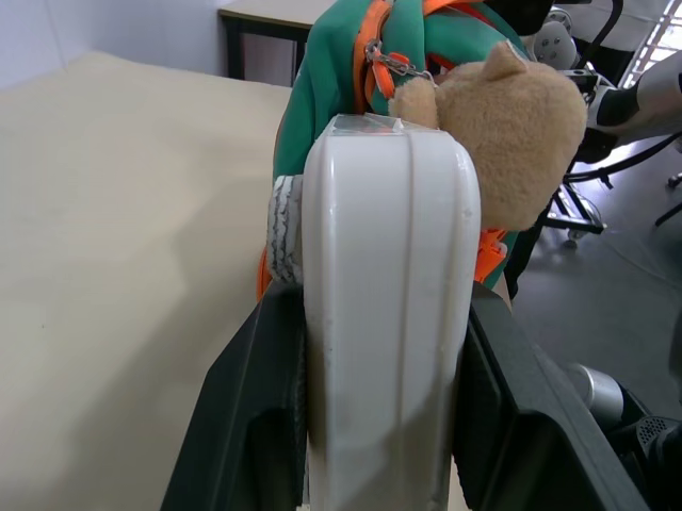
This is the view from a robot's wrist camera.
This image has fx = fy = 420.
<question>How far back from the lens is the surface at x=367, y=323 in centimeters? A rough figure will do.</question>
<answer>Roughly 6 centimetres from the viewpoint.</answer>
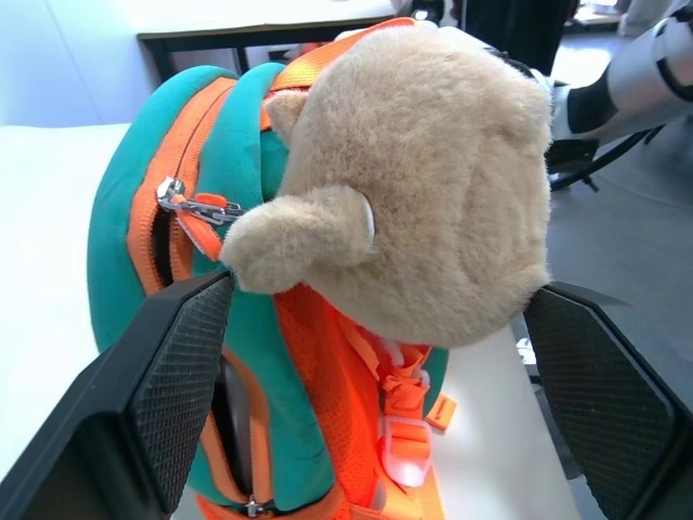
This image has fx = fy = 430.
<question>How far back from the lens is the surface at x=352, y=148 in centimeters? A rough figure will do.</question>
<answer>Roughly 10 centimetres from the viewpoint.</answer>
